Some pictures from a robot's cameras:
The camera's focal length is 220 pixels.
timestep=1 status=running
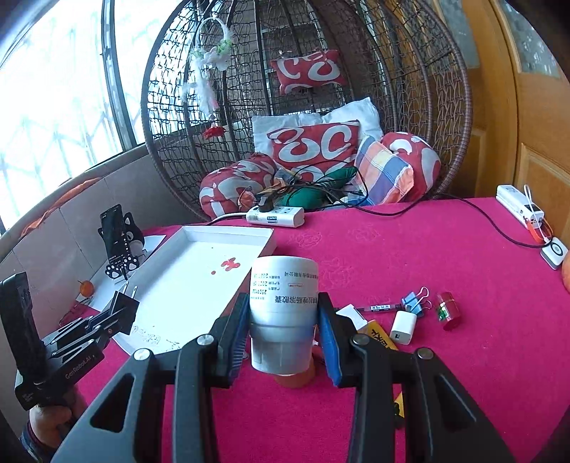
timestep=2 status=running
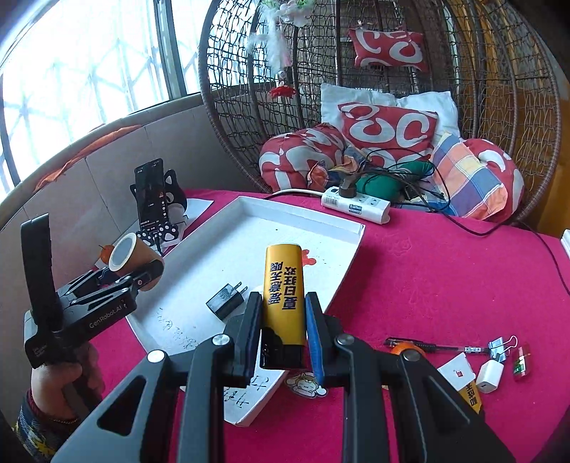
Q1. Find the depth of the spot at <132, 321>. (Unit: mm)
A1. 246

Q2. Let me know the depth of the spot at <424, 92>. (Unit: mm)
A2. 621

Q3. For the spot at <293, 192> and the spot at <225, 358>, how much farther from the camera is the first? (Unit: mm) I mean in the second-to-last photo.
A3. 554

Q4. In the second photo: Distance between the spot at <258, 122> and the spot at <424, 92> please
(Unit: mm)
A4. 722

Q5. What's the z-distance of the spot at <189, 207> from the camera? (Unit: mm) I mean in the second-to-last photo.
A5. 597

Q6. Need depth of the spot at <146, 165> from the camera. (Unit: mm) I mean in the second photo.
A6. 387

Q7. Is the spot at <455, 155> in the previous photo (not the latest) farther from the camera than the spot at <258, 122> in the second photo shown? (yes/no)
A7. no

